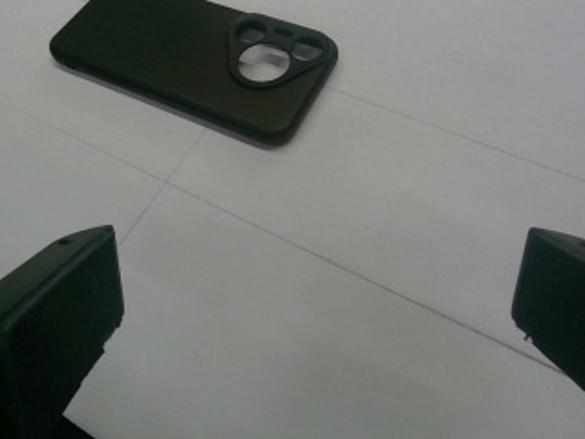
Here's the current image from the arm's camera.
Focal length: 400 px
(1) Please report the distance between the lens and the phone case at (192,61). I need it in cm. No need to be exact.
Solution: 22
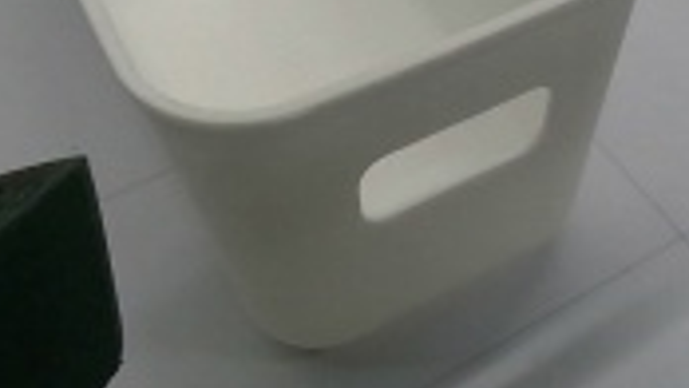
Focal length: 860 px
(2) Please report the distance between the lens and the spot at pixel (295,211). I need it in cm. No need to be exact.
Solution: 15
